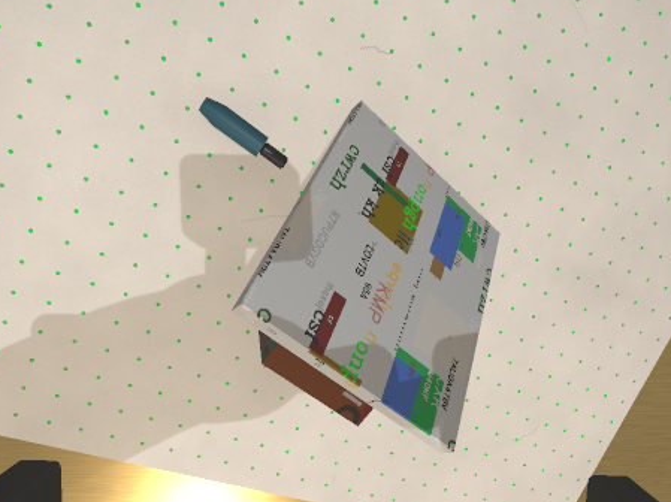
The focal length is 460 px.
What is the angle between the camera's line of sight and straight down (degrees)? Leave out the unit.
16
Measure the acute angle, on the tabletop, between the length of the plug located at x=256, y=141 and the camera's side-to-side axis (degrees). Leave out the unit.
36
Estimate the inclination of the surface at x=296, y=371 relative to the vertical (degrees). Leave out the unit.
90
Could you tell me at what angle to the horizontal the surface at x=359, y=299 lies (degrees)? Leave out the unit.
41
